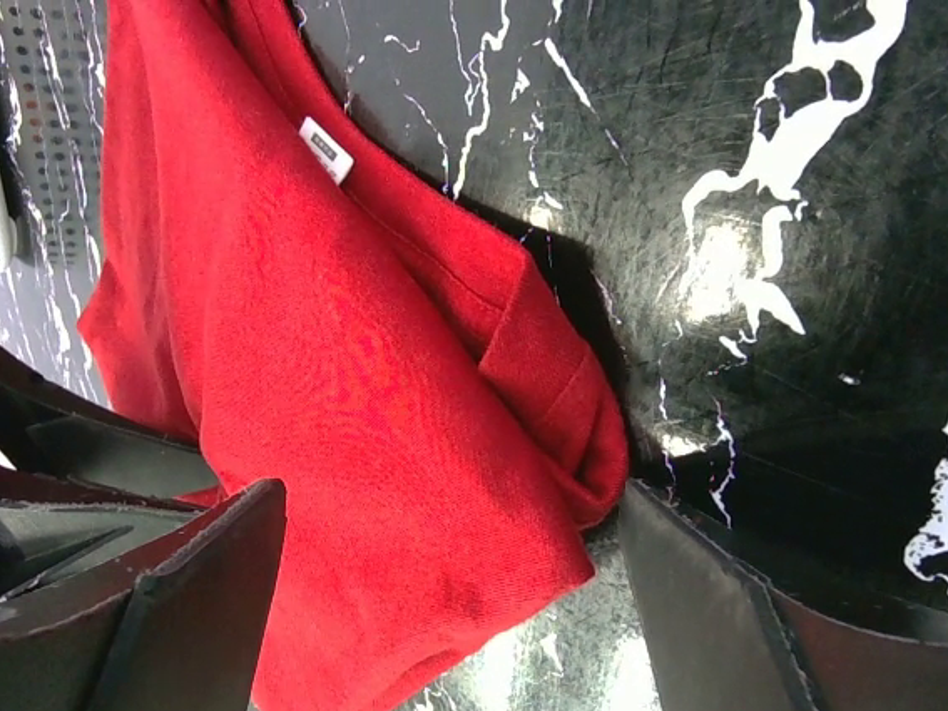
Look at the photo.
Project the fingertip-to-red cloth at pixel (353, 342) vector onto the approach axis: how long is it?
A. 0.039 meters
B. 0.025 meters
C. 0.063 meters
A
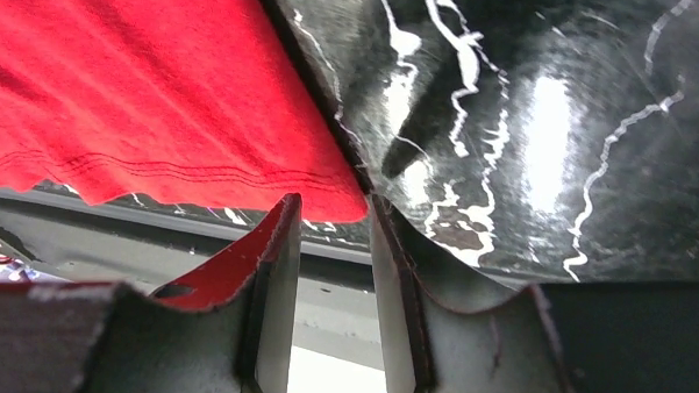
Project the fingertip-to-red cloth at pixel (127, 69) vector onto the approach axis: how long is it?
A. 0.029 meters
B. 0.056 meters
A
